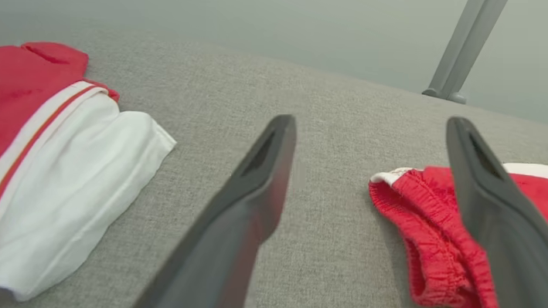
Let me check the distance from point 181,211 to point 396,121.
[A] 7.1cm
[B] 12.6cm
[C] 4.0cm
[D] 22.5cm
[D] 22.5cm
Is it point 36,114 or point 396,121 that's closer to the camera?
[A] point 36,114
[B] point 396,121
[A] point 36,114
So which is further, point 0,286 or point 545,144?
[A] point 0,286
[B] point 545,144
[B] point 545,144
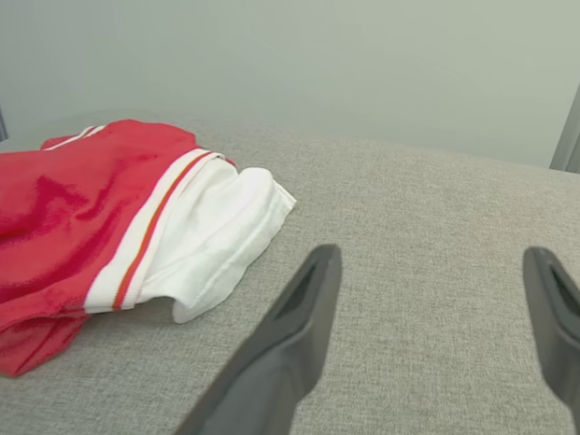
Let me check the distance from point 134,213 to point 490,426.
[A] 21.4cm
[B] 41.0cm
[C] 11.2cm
[A] 21.4cm
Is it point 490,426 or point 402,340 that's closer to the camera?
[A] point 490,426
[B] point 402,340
[A] point 490,426
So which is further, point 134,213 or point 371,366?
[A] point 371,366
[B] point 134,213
[B] point 134,213
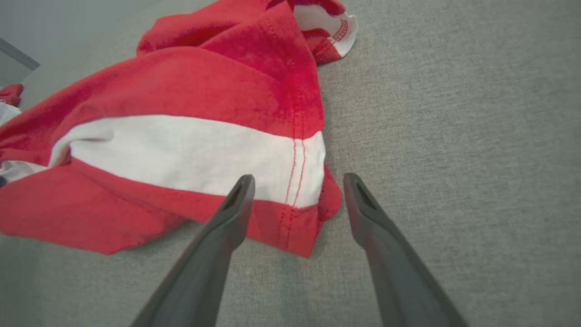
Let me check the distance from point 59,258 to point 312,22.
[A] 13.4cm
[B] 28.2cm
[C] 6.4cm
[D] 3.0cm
[B] 28.2cm
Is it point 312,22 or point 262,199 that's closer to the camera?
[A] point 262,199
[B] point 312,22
[A] point 262,199
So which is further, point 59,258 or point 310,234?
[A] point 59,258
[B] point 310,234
[A] point 59,258
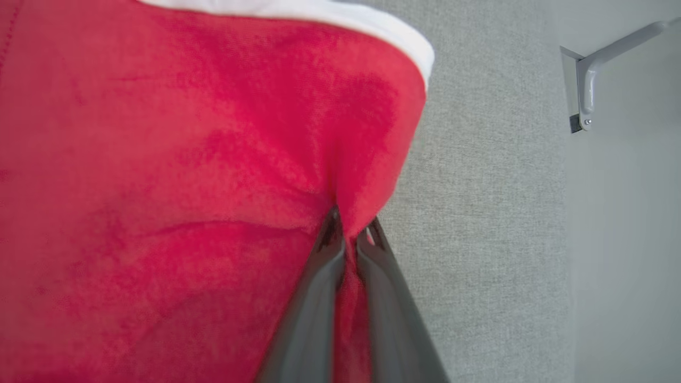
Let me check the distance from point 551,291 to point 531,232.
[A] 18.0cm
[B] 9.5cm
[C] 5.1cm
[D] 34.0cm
[C] 5.1cm
